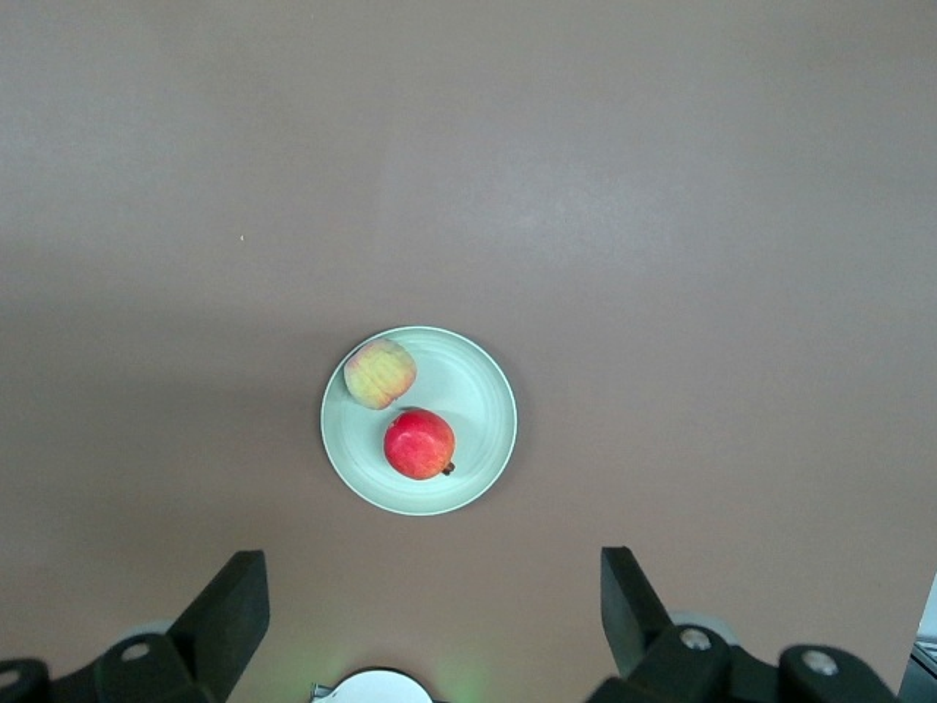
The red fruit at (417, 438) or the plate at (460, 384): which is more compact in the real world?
red fruit
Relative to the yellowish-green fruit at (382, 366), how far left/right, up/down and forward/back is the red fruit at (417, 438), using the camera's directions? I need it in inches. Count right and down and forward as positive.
(+1.4, +3.0, +0.2)
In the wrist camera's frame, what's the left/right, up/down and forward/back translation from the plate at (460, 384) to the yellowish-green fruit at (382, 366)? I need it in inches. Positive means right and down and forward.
(-3.2, -0.9, -2.7)
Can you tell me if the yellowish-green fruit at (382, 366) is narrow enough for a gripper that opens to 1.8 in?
No
